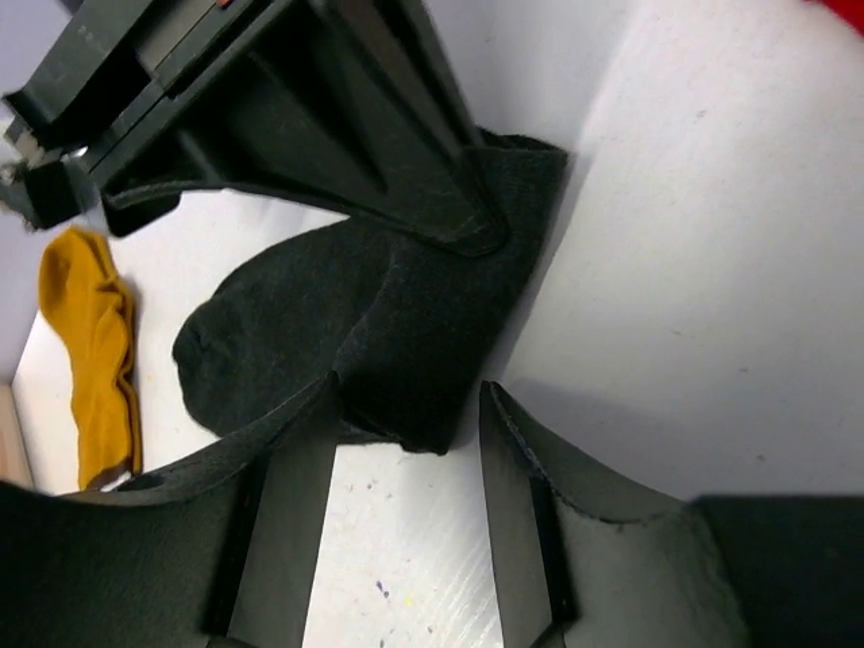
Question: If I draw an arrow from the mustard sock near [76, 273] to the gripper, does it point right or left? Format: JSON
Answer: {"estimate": "right"}

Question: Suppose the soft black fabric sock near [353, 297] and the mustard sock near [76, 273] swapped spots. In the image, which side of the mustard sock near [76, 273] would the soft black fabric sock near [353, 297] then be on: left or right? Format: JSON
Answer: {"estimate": "left"}

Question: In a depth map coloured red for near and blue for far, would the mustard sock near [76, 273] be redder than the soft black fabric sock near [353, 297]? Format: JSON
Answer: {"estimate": "no"}

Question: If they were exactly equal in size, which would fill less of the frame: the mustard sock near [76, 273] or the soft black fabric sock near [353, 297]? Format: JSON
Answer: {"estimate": "the mustard sock"}

